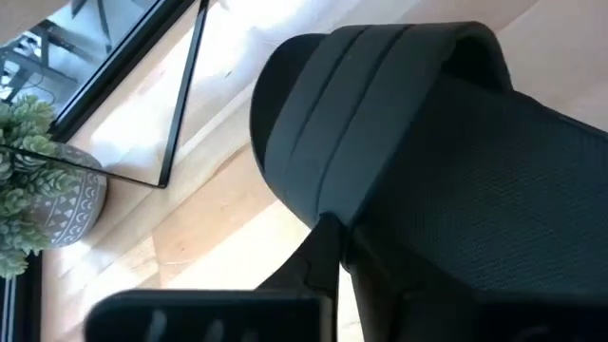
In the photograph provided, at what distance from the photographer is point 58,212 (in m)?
0.24

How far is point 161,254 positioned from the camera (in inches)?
8.82

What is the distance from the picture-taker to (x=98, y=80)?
323 mm

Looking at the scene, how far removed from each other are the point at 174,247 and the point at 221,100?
11.5 cm

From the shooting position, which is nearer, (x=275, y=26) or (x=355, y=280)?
(x=355, y=280)

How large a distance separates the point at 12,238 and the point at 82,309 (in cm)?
8.3

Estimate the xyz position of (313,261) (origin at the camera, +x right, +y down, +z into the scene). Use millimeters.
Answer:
(1, 19, 67)

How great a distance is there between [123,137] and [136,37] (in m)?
0.10

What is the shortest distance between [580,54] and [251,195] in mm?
179

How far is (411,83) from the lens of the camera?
0.09 m

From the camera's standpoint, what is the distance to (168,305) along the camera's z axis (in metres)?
0.04

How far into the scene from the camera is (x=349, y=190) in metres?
0.10

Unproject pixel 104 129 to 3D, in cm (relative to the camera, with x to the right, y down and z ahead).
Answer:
(-21.1, -4.7, 31.8)

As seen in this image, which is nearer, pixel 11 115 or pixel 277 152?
pixel 277 152

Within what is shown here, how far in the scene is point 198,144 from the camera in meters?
0.24

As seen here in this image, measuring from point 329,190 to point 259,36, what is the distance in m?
0.18

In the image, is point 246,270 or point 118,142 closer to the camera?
point 246,270

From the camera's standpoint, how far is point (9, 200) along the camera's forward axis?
19.9 centimetres

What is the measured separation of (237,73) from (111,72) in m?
0.18

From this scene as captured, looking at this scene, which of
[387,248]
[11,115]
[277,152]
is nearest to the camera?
[387,248]

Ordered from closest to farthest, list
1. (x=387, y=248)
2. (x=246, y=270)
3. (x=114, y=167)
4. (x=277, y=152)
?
(x=387, y=248), (x=277, y=152), (x=246, y=270), (x=114, y=167)

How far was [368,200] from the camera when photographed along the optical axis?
0.10 meters

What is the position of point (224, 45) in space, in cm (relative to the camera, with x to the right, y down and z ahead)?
(-6.8, -10.8, 25.5)
